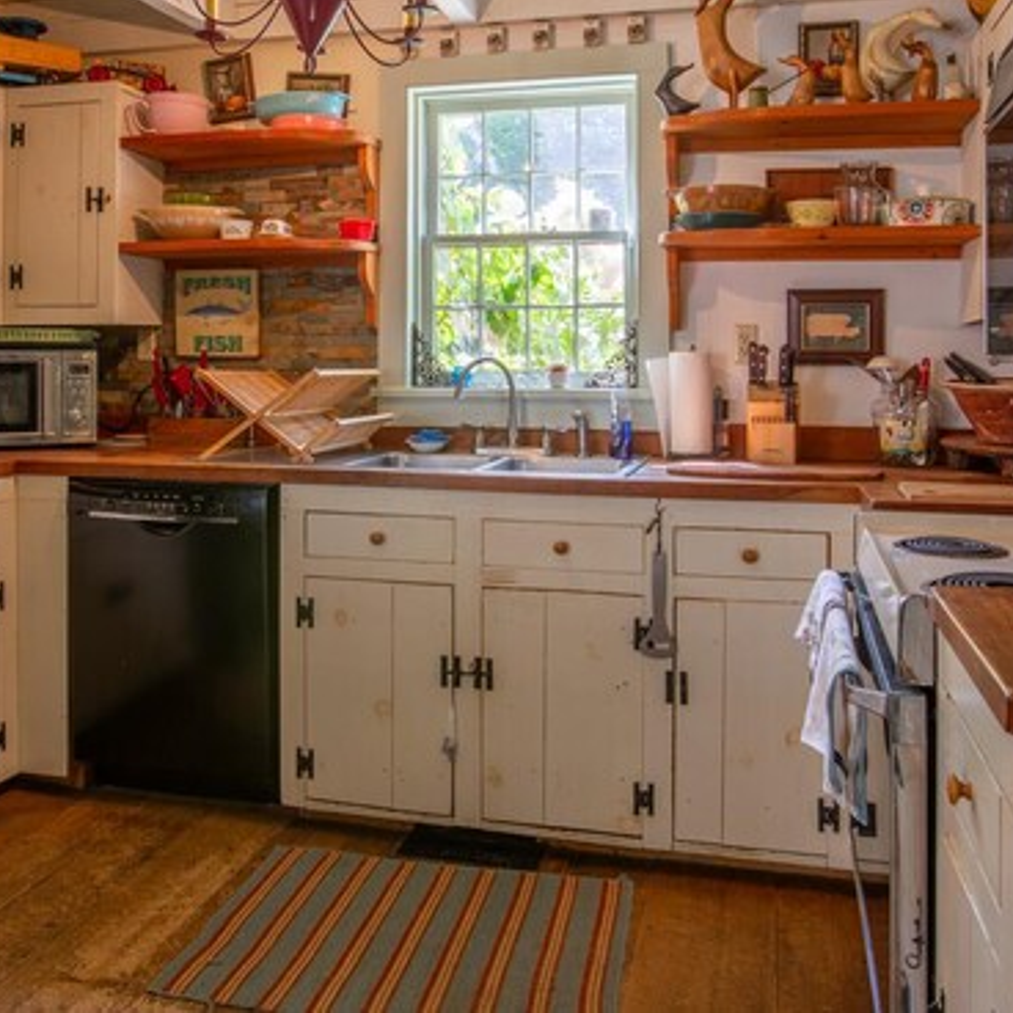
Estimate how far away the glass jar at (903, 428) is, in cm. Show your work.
Edge pixels: (912, 401), (912, 466)
True span ≈ 17.8 cm
Span in the image = 466 - 401 = 65 px
Focal length ≈ 1070 px
Distance = focal length · true span / span in the image = 1070 · 17.8 / 65 = 293.0 cm
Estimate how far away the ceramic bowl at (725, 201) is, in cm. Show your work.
Edge pixels: (672, 198), (767, 199)
True span ≈ 26.9 cm
Span in the image = √((767 - 672)² + (199 - 198)²) = 95 px
Distance = focal length · true span / span in the image = 1070 · 26.9 / 95 = 303.0 cm
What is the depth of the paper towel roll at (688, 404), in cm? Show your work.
Edge pixels: (692, 349), (691, 458)
True span ≈ 32.2 cm
Span in the image = √((692 - 691)² + (458 - 349)²) = 109 px
Distance = focal length · true span / span in the image = 1070 · 32.2 / 109 = 316.1 cm
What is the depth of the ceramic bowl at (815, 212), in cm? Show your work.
Edge pixels: (785, 211), (839, 211)
True span ≈ 14.8 cm
Span in the image = 839 - 785 = 54 px
Distance = focal length · true span / span in the image = 1070 · 14.8 / 54 = 293.3 cm
